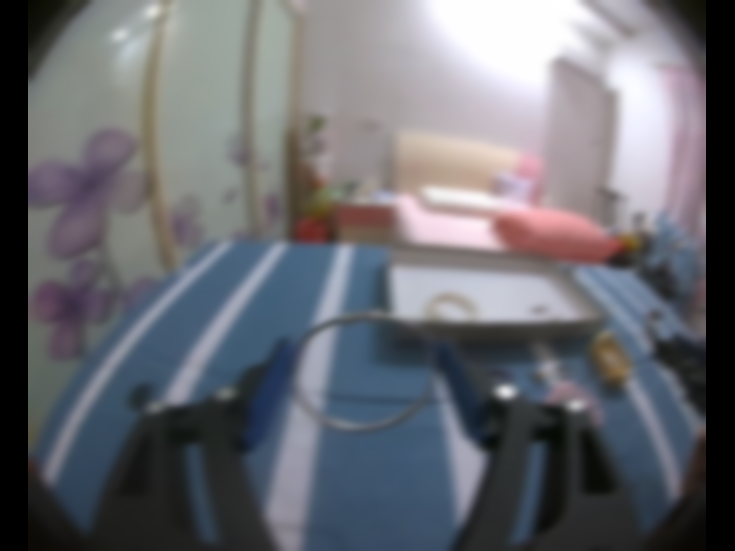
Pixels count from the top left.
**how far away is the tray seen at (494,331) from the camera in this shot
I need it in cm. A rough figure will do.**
26 cm.

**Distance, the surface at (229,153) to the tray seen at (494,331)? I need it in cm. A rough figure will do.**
139 cm.

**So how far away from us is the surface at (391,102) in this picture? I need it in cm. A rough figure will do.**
185 cm.

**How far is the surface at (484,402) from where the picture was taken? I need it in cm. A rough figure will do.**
7 cm.

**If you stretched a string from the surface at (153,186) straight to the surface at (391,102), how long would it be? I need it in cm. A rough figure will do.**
195 cm.

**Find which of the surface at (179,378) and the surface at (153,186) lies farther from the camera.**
The surface at (153,186).

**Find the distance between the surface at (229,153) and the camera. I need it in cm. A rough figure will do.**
111 cm.

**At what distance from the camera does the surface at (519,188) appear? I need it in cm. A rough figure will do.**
194 cm.

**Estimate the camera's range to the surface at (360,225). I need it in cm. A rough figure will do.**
203 cm.

